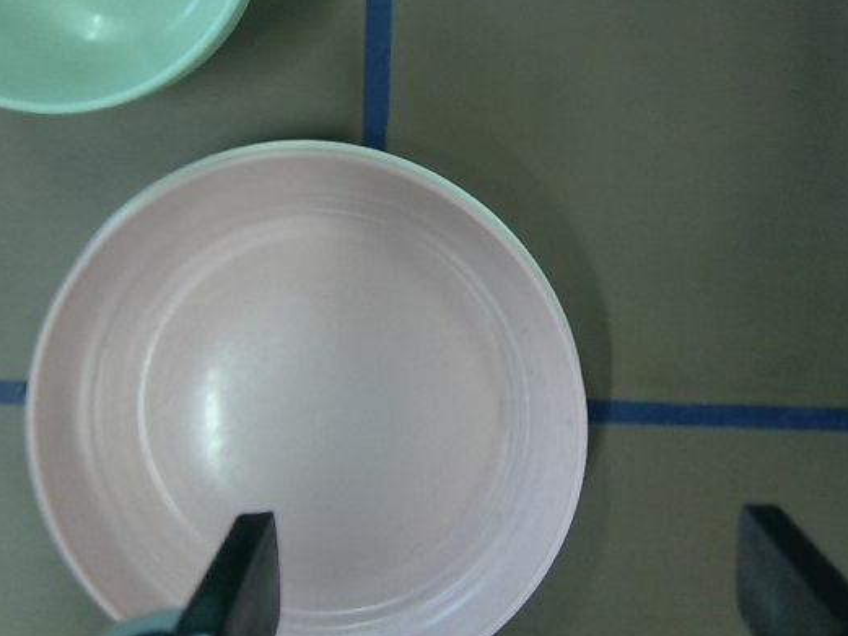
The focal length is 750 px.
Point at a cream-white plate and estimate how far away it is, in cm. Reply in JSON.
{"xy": [303, 334], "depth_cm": 29.8}
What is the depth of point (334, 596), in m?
0.305
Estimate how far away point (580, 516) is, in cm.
31.3
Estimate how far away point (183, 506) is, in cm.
30.2
